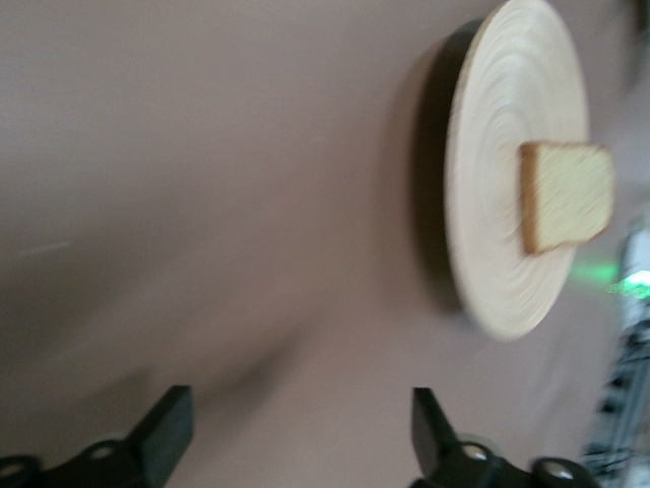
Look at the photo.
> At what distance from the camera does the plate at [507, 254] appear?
approx. 15.4 in
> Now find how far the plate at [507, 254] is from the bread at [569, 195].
approx. 4.3 in
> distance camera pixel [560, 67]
approx. 15.9 in
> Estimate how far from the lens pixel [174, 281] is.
approx. 6.8 in
